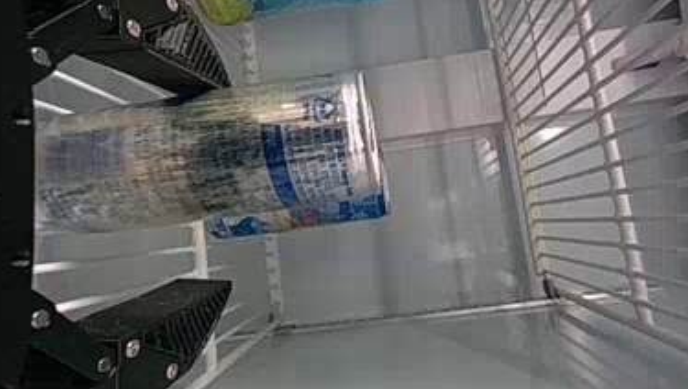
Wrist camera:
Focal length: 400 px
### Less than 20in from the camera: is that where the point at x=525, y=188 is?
yes

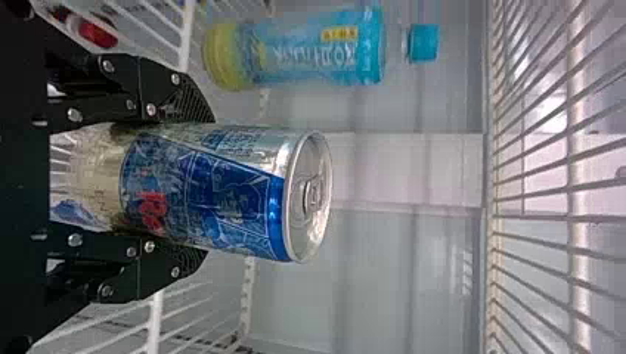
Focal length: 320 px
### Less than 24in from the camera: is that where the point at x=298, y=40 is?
yes

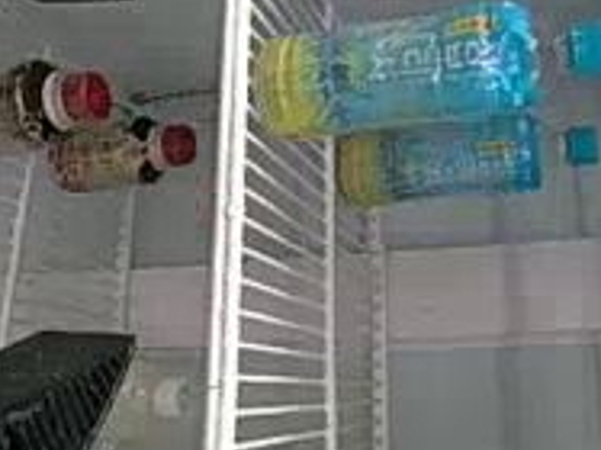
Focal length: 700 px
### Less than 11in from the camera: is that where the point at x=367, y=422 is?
no

